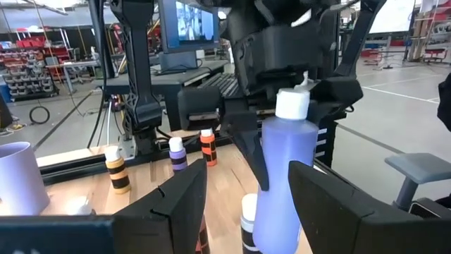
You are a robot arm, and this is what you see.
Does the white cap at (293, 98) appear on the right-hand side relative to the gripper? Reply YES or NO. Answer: YES.
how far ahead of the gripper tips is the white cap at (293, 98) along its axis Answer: About 9.0 cm.
